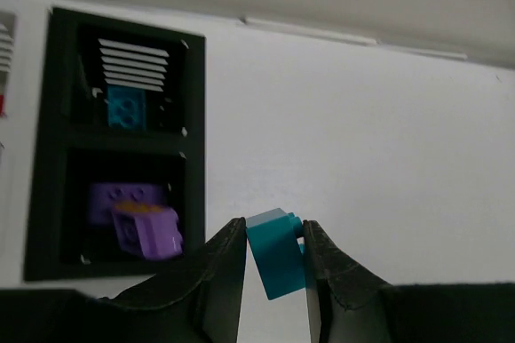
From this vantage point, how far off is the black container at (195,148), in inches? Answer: 10.2
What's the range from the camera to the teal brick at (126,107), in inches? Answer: 12.8
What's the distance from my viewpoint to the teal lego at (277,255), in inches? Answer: 5.5
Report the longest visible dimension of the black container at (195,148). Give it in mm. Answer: 184
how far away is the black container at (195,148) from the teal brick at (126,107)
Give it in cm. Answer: 11.7
